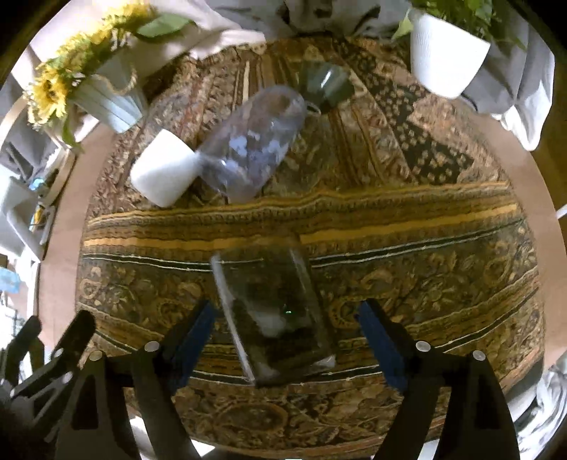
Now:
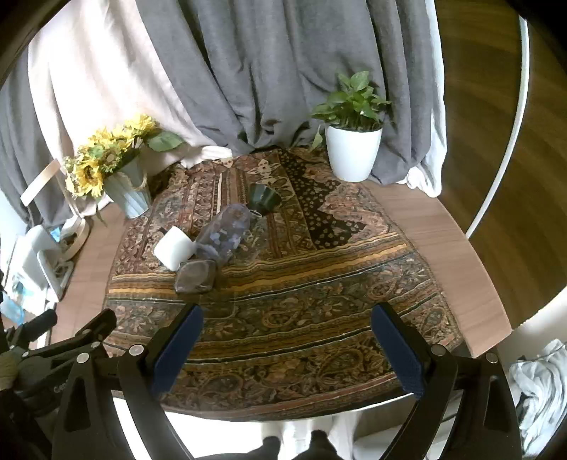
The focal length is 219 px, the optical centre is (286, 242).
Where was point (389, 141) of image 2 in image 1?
[493, 62]
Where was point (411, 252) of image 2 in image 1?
[521, 219]
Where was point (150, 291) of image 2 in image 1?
[131, 243]
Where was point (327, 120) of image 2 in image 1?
[422, 6]
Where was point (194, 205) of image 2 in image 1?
[206, 101]
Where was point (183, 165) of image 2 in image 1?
[194, 56]
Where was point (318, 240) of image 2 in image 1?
[416, 166]
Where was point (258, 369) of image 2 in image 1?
[315, 401]
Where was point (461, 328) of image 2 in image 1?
[545, 337]
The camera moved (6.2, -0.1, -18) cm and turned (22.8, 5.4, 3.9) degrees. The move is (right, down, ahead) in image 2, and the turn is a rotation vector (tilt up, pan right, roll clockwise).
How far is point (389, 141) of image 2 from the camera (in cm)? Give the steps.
Match in image 1: (493, 62)
Lens distortion: too large to triangulate
Estimated depth ≈ 44.6 cm
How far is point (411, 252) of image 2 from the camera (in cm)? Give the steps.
Match in image 1: (521, 219)
Lens distortion: too large to triangulate
Estimated depth ≈ 37.4 cm
